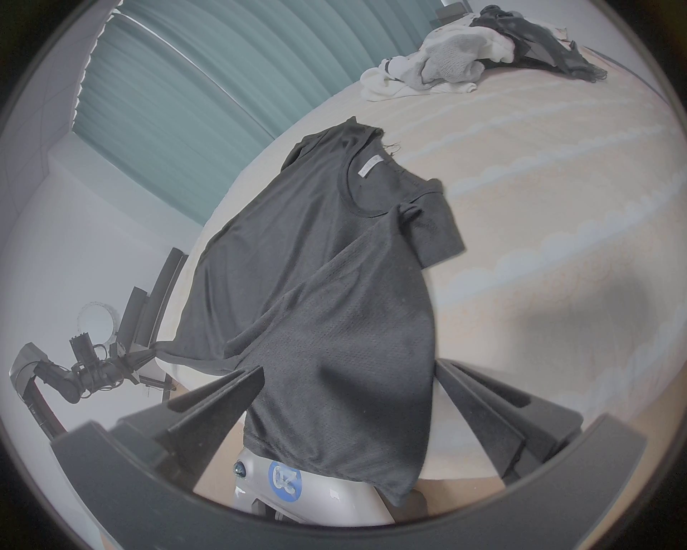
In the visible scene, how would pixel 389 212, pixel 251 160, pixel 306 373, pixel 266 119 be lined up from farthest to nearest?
pixel 251 160
pixel 266 119
pixel 389 212
pixel 306 373

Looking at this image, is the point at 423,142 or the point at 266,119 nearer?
the point at 423,142

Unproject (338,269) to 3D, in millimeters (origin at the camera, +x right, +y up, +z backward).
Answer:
(-3, 4, -138)

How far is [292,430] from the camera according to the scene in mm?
101

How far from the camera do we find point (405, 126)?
0.204 meters

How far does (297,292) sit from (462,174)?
16.8cm

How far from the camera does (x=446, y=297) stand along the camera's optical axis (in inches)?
3.77

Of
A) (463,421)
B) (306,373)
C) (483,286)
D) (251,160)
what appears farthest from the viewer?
(251,160)

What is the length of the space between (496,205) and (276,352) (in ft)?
0.628

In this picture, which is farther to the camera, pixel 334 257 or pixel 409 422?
pixel 334 257

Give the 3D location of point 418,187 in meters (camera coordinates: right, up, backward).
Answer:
(0.064, 0.074, -0.142)

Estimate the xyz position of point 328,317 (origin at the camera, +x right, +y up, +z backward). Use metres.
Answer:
(-0.010, -0.028, -0.124)

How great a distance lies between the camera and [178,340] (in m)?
0.344

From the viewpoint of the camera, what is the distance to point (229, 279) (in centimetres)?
28.7

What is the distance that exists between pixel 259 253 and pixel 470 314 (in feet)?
0.853

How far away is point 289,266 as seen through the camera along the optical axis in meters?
0.192

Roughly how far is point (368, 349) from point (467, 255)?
0.080m

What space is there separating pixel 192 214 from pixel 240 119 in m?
1.485

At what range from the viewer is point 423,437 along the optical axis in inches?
2.72

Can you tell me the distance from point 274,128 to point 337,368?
72.33 inches

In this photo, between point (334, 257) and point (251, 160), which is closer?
point (334, 257)

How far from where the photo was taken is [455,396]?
6.5cm

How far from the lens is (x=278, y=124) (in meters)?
1.236
